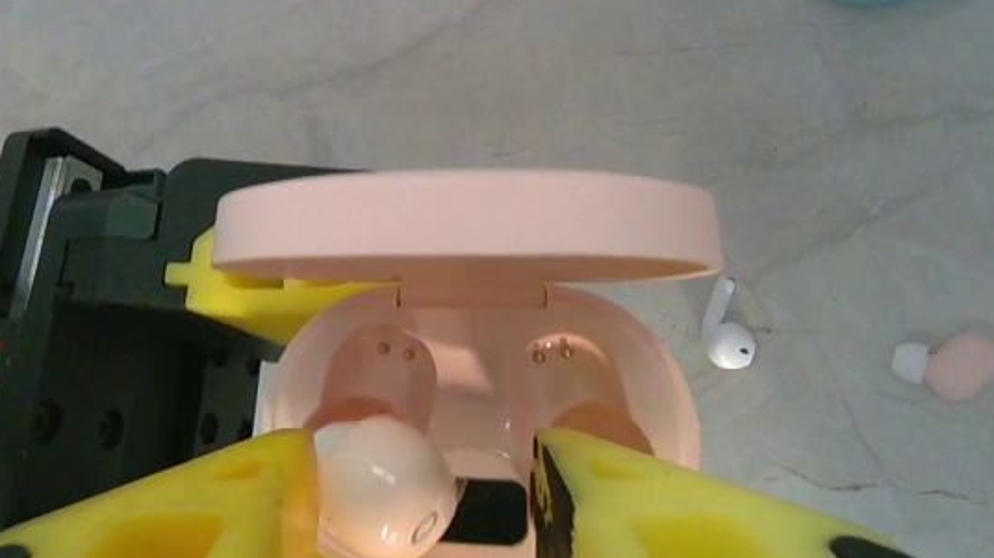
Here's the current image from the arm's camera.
Which half of the photo should I crop off to remove the white earbud @ <727, 340>, right or left? right
Which direction should a lid resting on the pale pink earbud @ <967, 362> be shifted in the image to cover the white earbud @ <727, 340> instead, left or right? left
Taking the pale pink earbud @ <967, 362> as zero, is the gripper's sideways error toward the camera's right or left? left
